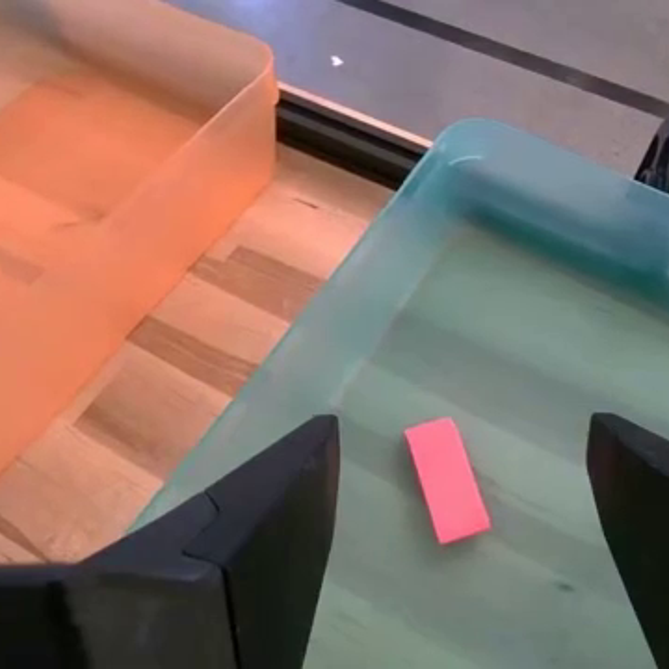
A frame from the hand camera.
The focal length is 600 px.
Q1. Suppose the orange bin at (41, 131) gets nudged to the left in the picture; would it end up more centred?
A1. no

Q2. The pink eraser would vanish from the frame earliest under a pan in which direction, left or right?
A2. left

